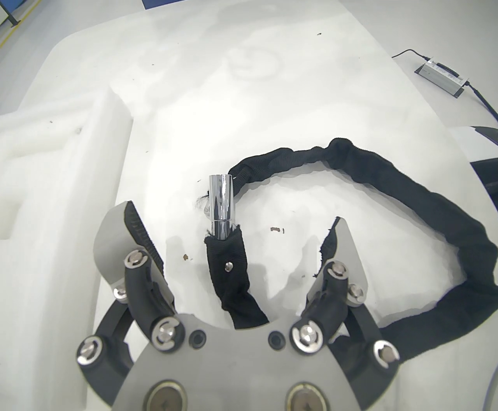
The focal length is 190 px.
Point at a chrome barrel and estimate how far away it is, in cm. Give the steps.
Position in the image: (220, 204)
Edges: (209, 208), (234, 206)
Apparent span = √((234 − 209)² + (208 − 206)²) = 25 px
Actual span ≈ 1.7 cm
Depth = focal length × actual span ÷ apparent span = 190 × 1.7 ÷ 25 = 12.9 cm
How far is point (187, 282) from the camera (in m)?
0.152
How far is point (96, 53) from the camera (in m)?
0.318
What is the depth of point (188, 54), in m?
0.281
